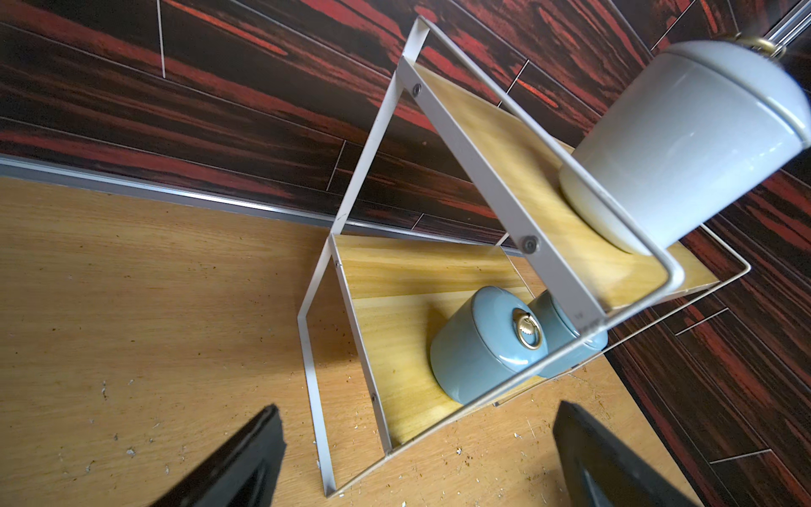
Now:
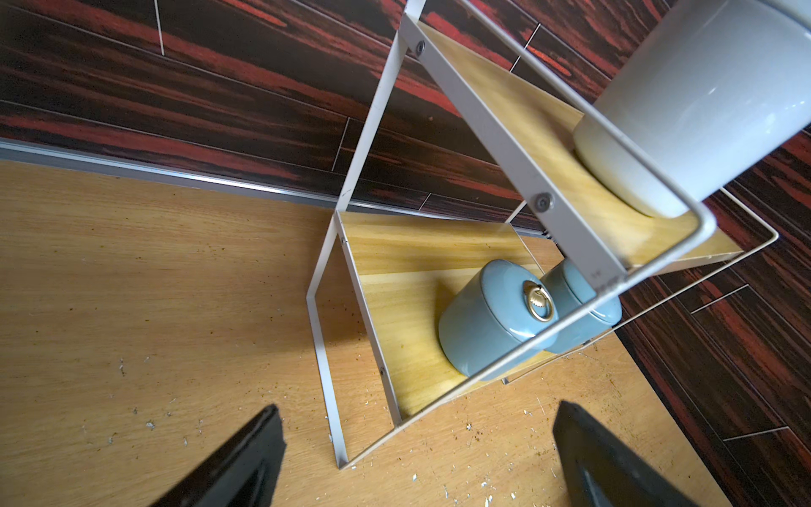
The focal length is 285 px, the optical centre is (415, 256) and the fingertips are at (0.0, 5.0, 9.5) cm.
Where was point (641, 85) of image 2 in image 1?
[620, 135]
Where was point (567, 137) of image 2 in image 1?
[553, 175]
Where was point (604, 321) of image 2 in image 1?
[593, 347]
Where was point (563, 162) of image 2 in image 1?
[548, 203]
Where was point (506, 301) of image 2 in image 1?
[496, 328]
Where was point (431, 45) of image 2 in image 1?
[426, 88]
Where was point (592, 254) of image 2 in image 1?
[575, 297]
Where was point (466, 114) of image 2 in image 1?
[457, 156]
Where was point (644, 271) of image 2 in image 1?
[621, 315]
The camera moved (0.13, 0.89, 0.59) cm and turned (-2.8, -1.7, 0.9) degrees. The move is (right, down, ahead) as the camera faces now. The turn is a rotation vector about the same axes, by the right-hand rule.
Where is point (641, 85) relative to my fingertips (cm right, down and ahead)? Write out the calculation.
Same point in image 1: (620, 135)
Lens distortion: small
Without the rotation = (620, 135) rotated by (2.8, 1.7, -0.9) degrees = (636, 112)
Parallax in y = 112 - 85 = 27 px
Pixels from centre = 112 - 256 = -144 px
Depth = (focal length × move down - pixels from centre × move ahead) / parallax = (285 × 0.89 - (-144) × 0.59) / 27 = (253.65 - (-84.96)) / 27 = 338.61 / 27 = 12.5 cm
Right of the camera ≈ 9.9 cm
Down from the camera ≈ -7.0 cm
From the fingertips = (right, down, depth) - fingertips = (9.9, -7.0, 12.5) - (0.0, 5.0, 9.5) = (9.9, -12.0, 3.0) cm
Between the fingers? no
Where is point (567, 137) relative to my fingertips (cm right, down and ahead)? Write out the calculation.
Same point in image 1: (553, 175)
Lens distortion: small, but non-square pixels can throw off triangulation
Estimated depth ≈ 18.2 cm
Right of the camera ≈ 9.7 cm
Down from the camera ≈ -7.2 cm
From the fingertips = (right, down, depth) - fingertips = (9.7, -7.2, 18.2) - (0.0, 5.0, 9.5) = (9.7, -12.2, 8.7) cm
Between the fingers? no
